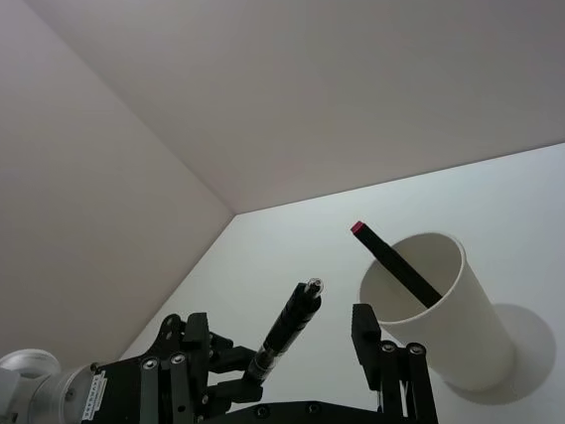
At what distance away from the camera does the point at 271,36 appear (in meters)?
0.569

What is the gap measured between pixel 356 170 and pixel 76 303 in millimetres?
644

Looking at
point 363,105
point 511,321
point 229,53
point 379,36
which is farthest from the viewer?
point 229,53

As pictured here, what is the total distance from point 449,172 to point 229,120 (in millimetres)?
414

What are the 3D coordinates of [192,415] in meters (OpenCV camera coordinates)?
(-0.029, 0.066, 0.125)

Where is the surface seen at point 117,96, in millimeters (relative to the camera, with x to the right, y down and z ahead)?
(-384, -269, 893)

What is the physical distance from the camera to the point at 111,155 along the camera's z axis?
878mm

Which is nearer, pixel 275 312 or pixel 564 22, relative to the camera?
pixel 564 22

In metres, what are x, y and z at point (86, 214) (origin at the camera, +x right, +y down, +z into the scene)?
(-0.429, 0.007, 0.841)

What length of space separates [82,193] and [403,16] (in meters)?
0.719

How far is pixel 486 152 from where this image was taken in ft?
1.723

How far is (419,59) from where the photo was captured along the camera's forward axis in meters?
0.477

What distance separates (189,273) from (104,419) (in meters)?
0.729

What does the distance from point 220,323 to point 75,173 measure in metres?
0.459

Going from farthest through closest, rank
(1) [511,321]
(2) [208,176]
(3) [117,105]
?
(2) [208,176] → (3) [117,105] → (1) [511,321]

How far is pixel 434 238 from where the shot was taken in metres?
0.314

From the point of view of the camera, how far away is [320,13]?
0.501 meters

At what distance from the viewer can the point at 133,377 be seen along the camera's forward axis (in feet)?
0.886

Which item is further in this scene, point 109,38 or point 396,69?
point 109,38

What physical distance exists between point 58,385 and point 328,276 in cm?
38.4

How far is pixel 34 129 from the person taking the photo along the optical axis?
2.575 ft

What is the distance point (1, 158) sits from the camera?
74.8 cm

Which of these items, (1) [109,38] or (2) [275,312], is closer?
(2) [275,312]
